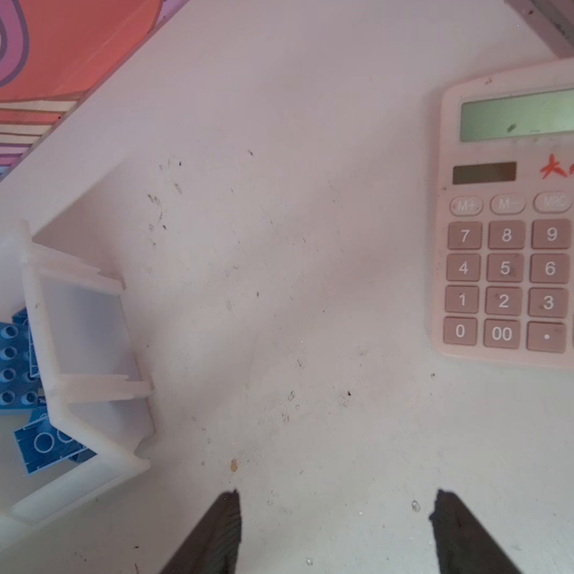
The separation between the fingertips and the pink calculator at column 567, row 159 measures 20.0cm.
Moving straight along its axis, the tool tip reaches the level of the blue lego at column 8, row 393 after 15.3cm.
To bring the tool in line with the blue lego at column 8, row 393, nudge it left.
